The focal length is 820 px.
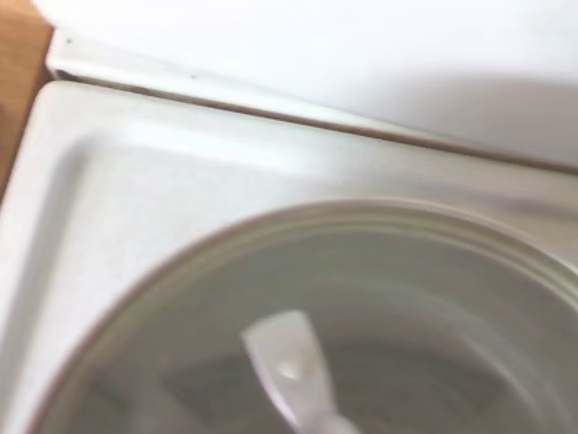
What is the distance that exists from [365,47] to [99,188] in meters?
0.109

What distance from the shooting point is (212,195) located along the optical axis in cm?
29.7

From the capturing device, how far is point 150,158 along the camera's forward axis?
30.0 cm

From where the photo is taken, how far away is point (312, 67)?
279mm

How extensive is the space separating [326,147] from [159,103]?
0.209ft

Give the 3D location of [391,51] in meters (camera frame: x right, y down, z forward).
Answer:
(0.032, -0.052, 0.261)

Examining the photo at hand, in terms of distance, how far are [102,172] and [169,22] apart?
0.061 meters

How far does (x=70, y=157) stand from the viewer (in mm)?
298

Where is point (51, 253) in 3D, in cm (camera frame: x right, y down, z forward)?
(-8.5, 1.3, 29.2)

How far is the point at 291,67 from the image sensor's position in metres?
0.281

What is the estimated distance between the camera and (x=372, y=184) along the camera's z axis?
29.9cm

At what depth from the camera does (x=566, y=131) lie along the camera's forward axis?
27.9 centimetres

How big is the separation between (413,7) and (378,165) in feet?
0.238

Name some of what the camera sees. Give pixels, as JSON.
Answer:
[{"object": "glass lid", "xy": [359, 370]}]

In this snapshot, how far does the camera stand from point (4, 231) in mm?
292
